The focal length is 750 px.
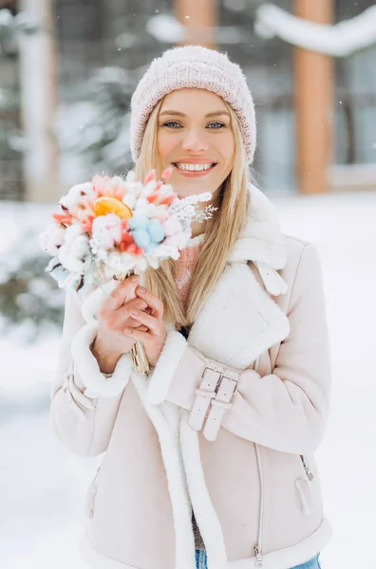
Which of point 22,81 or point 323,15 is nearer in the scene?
point 22,81

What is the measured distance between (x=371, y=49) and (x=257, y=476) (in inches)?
520

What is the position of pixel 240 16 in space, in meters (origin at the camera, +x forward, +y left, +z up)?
(12.48, -0.87, 4.44)

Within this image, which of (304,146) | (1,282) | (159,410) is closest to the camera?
(159,410)

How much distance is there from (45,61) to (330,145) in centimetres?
544

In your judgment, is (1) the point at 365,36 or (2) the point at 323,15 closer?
(1) the point at 365,36

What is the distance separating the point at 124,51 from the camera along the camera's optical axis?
30.0 ft

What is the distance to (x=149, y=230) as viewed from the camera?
1240 mm

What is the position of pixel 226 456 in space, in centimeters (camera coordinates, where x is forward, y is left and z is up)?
(149, -8, -34)

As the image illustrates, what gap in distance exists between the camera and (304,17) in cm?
1245

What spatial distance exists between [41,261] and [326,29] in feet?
25.8

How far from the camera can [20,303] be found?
500 cm

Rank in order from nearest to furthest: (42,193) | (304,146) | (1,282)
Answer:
1. (1,282)
2. (42,193)
3. (304,146)

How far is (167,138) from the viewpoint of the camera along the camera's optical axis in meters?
1.53

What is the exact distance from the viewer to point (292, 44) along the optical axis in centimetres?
1249

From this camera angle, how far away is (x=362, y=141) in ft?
46.7

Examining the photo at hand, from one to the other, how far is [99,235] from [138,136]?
488mm

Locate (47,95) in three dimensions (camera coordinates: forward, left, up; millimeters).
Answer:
(12617, 2345, 3172)

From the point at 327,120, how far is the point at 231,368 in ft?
43.3

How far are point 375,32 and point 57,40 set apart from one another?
5590mm

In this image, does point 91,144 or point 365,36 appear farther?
point 365,36

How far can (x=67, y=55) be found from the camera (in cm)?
1347

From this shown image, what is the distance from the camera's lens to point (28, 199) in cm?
728
